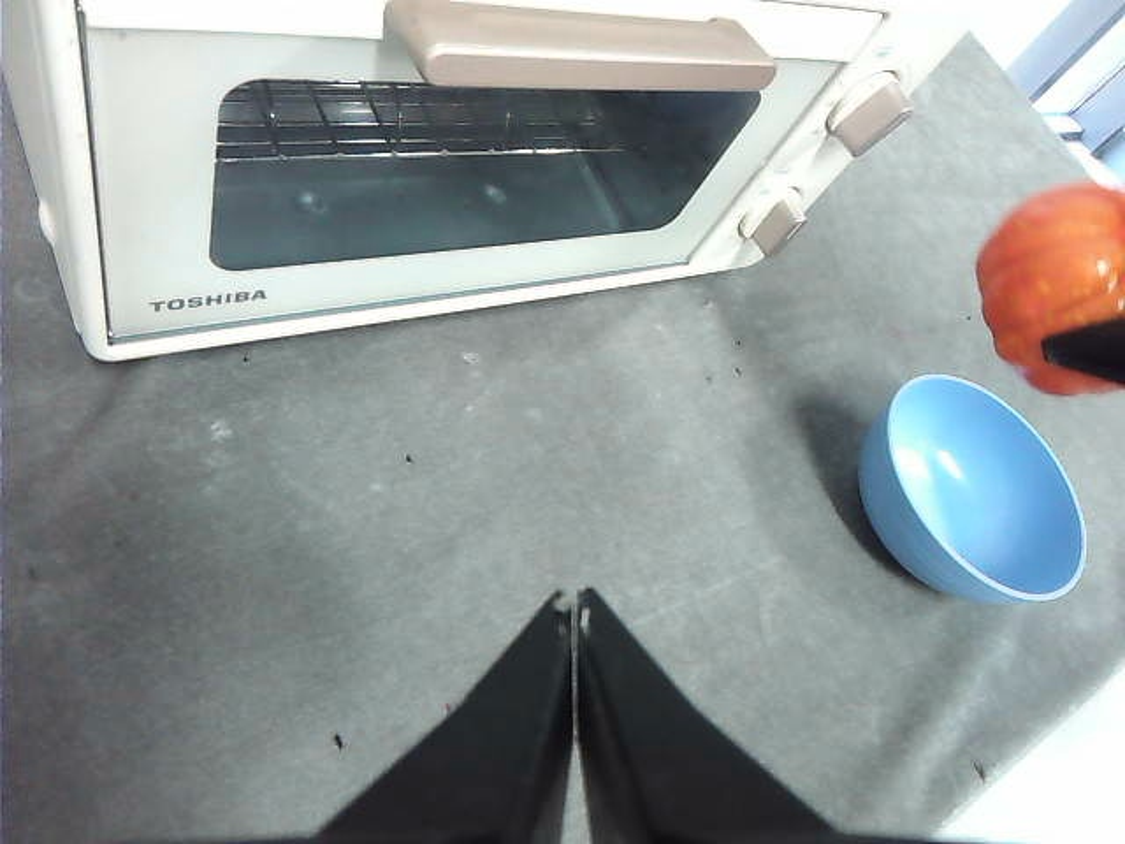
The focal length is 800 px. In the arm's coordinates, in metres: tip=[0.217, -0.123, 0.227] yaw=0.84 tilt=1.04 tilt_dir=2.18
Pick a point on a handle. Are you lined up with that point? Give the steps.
Handle: at (475, 44)
Going straight down, the gripper lands at: (372, 823)
Offset right in the picture ≈ -0.027 m (measured parallel to the ground, though from here the point appears right of the landing spot)
Offset up in the picture ≈ 0.159 m
Picture right, in the arm's axes = (cos(yaw), sin(yaw)) = (cos(0.84), sin(0.84)) = (0.667, 0.745)
Picture up, in the arm's axes = (-sin(yaw), cos(yaw)) = (-0.745, 0.667)
Move = offset right × picture right + offset up × picture up = -0.027 × (0.667, 0.745) + 0.159 × (-0.745, 0.667) = (-0.136, 0.086) m
Target = tip + move = (0.217, -0.123) + (-0.136, 0.086) = (0.081, -0.037) m
Length of the move = √((-0.136)² + 0.086²) = 0.161 m
Lined up (within 0.02 m)? 0.161 ≥ 0.02, so no
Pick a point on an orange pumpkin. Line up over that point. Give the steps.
Orange pumpkin: at (1052, 262)
Going straight down, the gripper lands at: (372, 823)
Offset right in the picture ≈ 0.194 m
Offset up in the picture ≈ 0.167 m
Picture right, in the arm's axes = (cos(yaw), sin(yaw)) = (cos(0.84), sin(0.84)) = (0.667, 0.745)
Picture up, in the arm's axes = (-sin(yaw), cos(yaw)) = (-0.745, 0.667)
Move = offset right × picture right + offset up × picture up = 0.194 × (0.667, 0.745) + 0.167 × (-0.745, 0.667) = (0.005, 0.256) m
Target = tip + move = (0.217, -0.123) + (0.005, 0.256) = (0.222, 0.133) m
Length of the move = √(0.005² + 0.256²) = 0.256 m
Lined up before moving (within 0.02 m)? 0.256 ≥ 0.02, so no
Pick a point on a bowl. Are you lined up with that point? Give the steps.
Bowl: at (971, 502)
Going straight down, the gripper lands at: (372, 823)
Offset right in the picture ≈ 0.338 m
Offset up in the picture ≈ 0.200 m
Picture right, in the arm's axes = (cos(yaw), sin(yaw)) = (cos(0.84), sin(0.84)) = (0.667, 0.745)
Picture up, in the arm's axes = (-sin(yaw), cos(yaw)) = (-0.745, 0.667)
Move = offset right × picture right + offset up × picture up = 0.338 × (0.667, 0.745) + 0.200 × (-0.745, 0.667) = (0.076, 0.385) m
Target = tip + move = (0.217, -0.123) + (0.076, 0.385) = (0.293, 0.262) m
Length of the move = √(0.076² + 0.385²) = 0.392 m
Lined up (within 0.02 m)? 0.392 ≥ 0.02, so no
